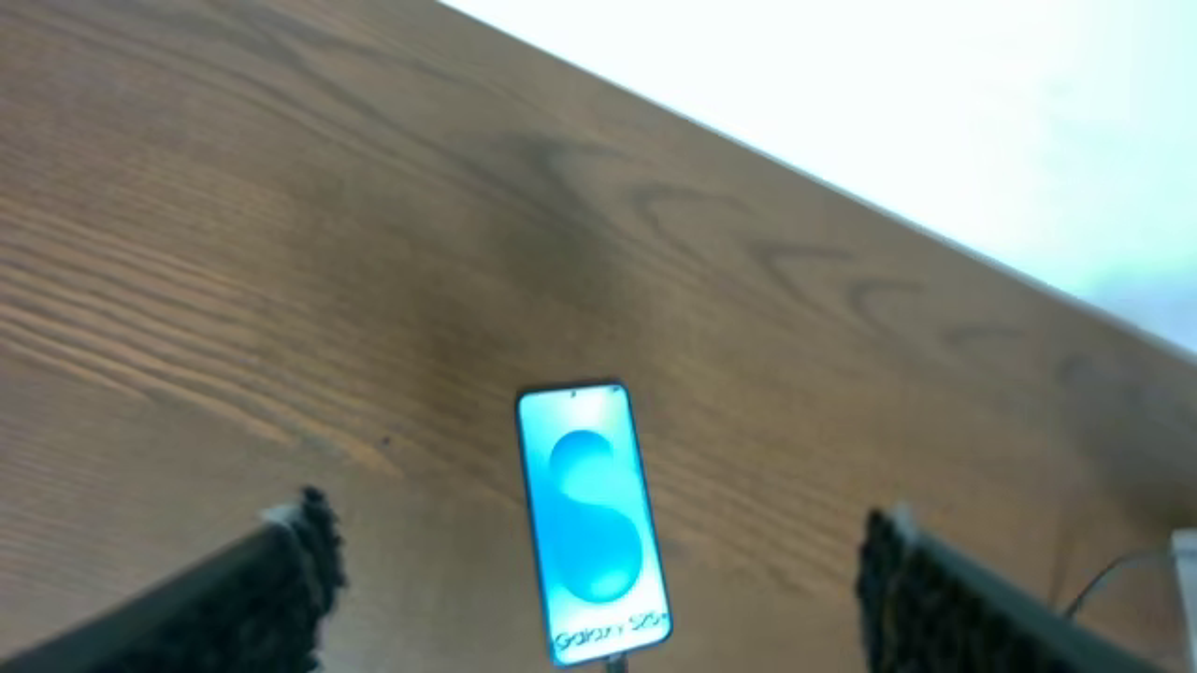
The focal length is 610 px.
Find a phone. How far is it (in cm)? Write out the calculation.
Position in the image: (601, 571)
Endpoints: (532, 529), (650, 510)
Span in the image = √((650 - 532)² + (529 - 510)²) = 120 px
True span ≈ 7.4 cm
Distance from the camera = focal length × true span / span in the image = 610 × 7.4 / 120 = 37.6 cm
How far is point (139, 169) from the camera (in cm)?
35.5
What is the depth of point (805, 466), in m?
0.439
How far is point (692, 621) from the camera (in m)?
0.373
